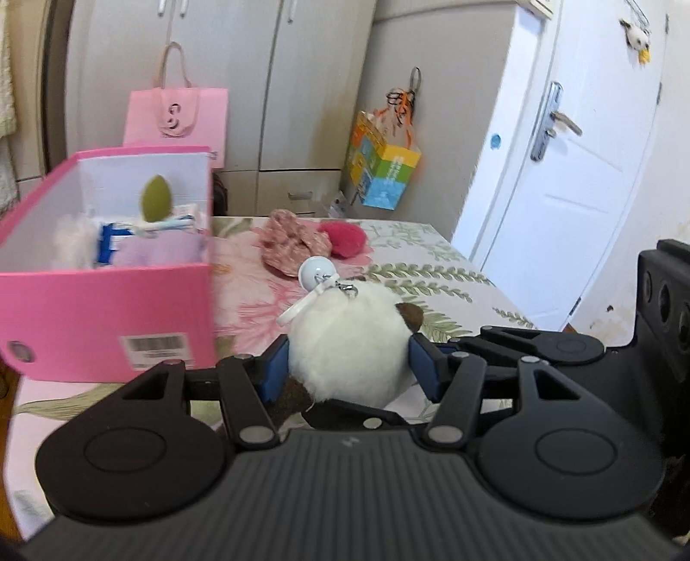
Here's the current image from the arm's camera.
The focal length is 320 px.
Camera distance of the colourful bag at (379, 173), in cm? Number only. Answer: 83.0
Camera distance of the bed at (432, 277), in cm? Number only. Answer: 42.6
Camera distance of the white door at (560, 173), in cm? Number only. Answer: 74.7
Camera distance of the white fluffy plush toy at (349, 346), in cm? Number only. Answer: 14.3
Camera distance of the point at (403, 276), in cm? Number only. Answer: 41.3
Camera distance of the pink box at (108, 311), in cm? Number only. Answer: 15.7
